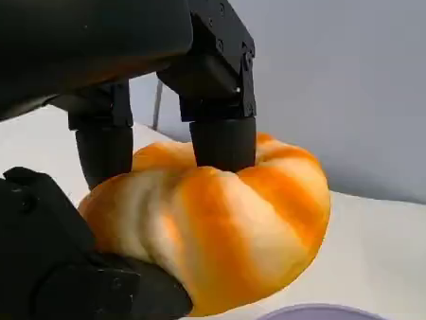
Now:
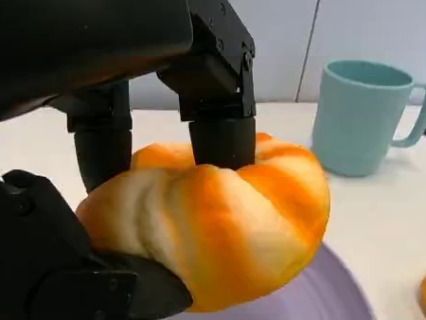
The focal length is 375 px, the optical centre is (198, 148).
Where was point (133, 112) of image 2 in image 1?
hidden
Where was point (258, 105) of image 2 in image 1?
[415, 207]
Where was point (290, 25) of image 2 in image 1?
out of view
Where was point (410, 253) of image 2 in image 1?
out of view
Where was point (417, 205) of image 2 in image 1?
out of view
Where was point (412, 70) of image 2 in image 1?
out of view
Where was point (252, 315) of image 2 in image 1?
out of view
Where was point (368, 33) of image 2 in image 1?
out of view
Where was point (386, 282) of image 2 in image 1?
out of view
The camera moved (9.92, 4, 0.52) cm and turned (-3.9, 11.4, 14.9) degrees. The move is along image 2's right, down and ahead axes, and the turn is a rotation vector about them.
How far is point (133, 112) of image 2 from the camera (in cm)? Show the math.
Same point in image 1: hidden, so can't triangulate
Depth ≈ 47.8 cm
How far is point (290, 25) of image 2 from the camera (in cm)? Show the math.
Same point in image 1: out of view, so can't triangulate
Depth ≈ 45.8 cm
